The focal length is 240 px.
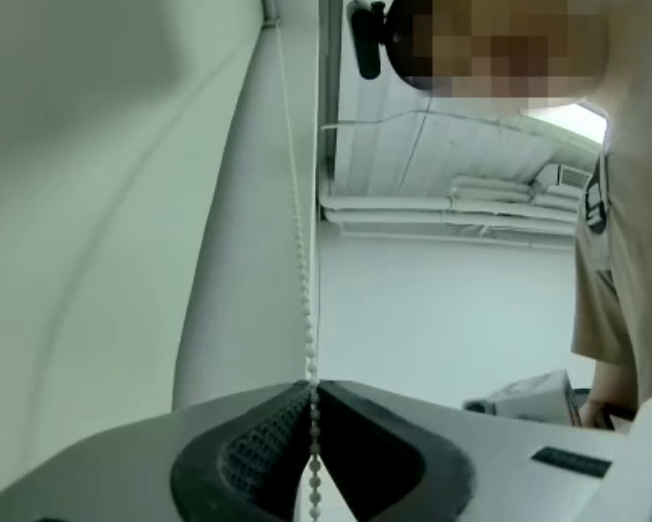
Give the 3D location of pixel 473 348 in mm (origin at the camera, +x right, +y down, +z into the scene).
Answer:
(1171, 687, 1727)

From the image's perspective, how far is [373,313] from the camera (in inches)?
72.09

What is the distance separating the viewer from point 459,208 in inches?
68.63

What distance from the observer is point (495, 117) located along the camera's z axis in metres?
1.401

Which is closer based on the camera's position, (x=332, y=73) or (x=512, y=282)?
(x=332, y=73)

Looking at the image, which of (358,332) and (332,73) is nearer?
(332,73)

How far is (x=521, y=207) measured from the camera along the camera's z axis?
179.0cm

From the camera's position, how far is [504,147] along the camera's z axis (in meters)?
1.609

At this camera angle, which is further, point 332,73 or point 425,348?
point 425,348

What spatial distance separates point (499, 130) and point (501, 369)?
1.830 m

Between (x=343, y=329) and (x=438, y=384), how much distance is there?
32.15 inches

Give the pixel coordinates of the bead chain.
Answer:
(308, 317)

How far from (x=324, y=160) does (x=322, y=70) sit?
717mm

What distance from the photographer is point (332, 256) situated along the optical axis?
79.70 inches

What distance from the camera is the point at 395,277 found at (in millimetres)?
1967

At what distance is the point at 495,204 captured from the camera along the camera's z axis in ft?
5.844

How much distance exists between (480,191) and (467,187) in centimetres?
12.0

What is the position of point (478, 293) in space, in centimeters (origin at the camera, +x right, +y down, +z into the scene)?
(131.4, 27.6, 192.8)
